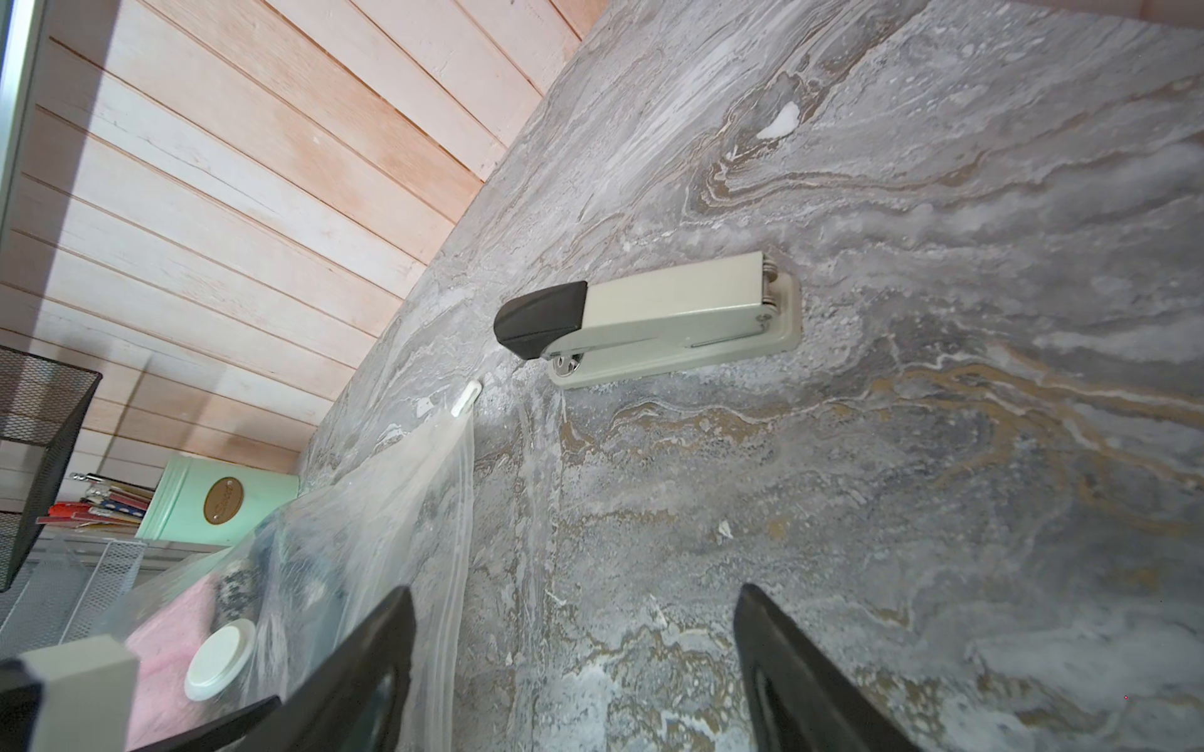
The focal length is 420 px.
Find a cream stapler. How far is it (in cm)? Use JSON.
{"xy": [712, 311], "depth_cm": 17.5}
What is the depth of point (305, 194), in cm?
49.1
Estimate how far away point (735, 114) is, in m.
0.250
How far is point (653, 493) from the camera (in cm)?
20.4
